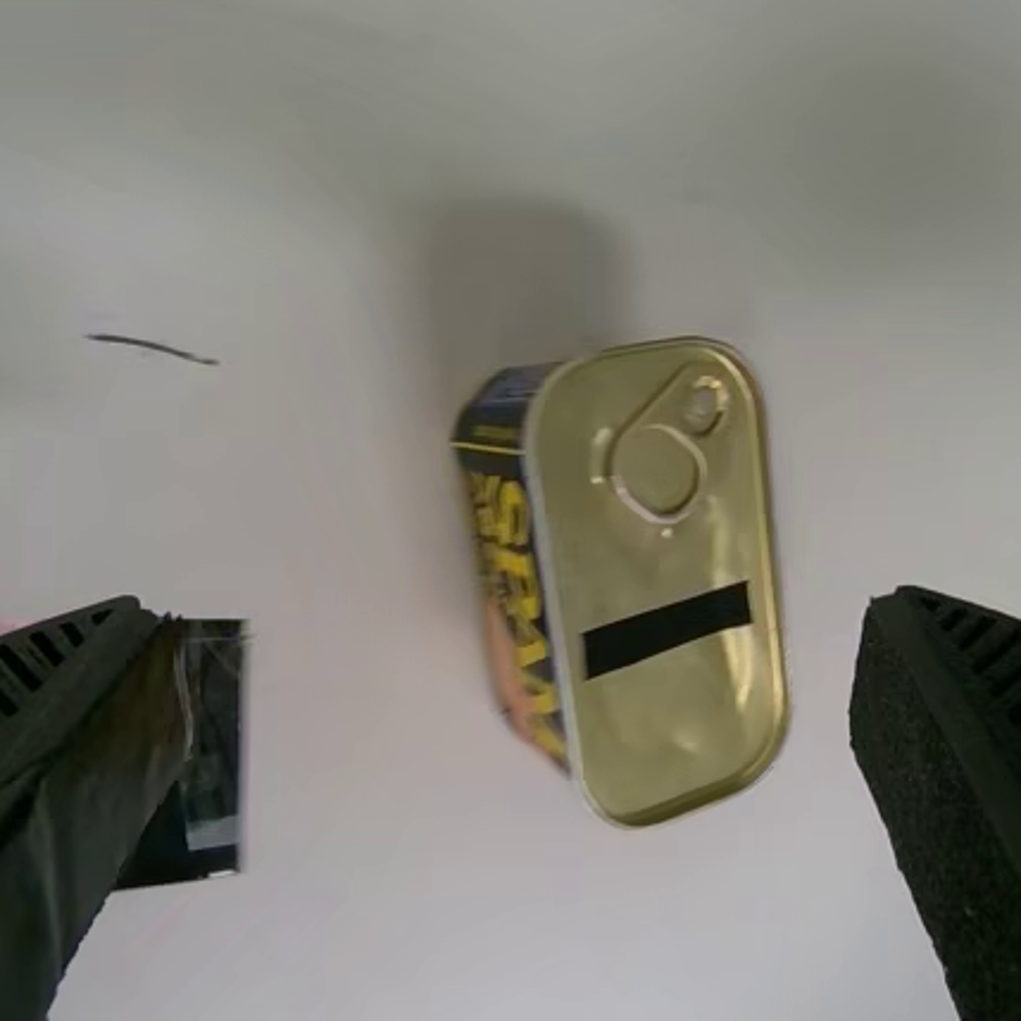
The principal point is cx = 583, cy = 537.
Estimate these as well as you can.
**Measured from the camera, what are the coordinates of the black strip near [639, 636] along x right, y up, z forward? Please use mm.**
10, -19, 174

